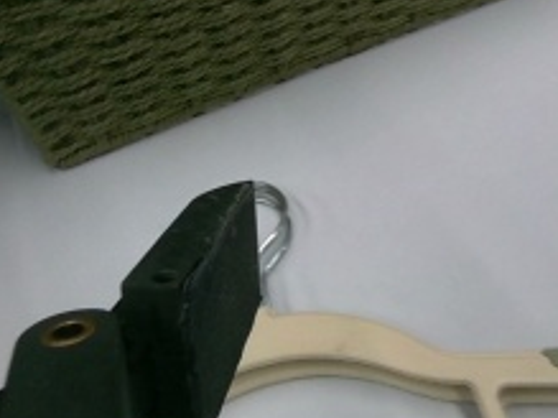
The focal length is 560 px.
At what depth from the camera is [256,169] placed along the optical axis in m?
0.30

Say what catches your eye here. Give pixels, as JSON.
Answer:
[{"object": "hanger", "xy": [391, 355]}, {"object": "hook", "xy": [268, 220]}]

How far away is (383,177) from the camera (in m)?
0.28

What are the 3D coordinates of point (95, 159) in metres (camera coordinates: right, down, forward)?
(-0.099, -0.028, 0.324)

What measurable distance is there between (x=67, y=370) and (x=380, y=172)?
228mm

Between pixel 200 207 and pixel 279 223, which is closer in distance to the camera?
pixel 200 207

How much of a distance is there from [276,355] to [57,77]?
0.569ft

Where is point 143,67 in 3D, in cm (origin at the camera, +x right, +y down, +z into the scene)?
(-6.8, -7.3, 29.5)

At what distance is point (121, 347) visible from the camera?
0.233 ft

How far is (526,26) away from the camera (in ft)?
1.11

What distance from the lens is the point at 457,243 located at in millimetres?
243

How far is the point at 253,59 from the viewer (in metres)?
0.32

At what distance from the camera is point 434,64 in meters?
0.33

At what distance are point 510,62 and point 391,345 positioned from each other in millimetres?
202

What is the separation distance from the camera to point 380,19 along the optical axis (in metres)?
0.34

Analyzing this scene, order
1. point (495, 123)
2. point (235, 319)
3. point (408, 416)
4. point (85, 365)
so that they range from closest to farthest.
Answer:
point (85, 365) → point (235, 319) → point (408, 416) → point (495, 123)

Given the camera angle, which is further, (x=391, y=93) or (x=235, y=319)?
(x=391, y=93)

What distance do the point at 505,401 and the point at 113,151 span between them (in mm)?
241
